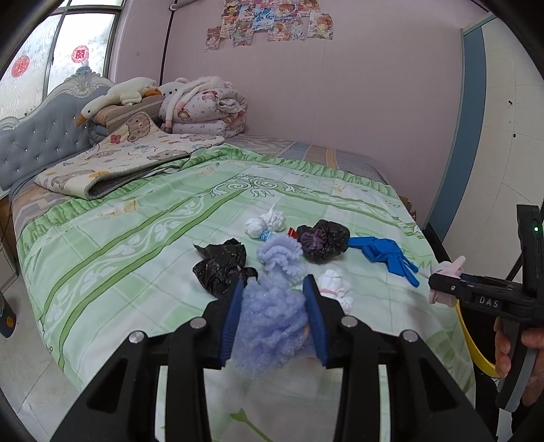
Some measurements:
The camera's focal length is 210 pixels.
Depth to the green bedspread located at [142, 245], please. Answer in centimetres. Approx. 31.5 cm.
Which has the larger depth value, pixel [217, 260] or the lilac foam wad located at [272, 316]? Pixel [217, 260].
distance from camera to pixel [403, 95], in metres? Approx. 1.141 m.
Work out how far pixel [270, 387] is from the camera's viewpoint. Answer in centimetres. Approx. 15.6 cm.
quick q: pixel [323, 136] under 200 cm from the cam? Yes.
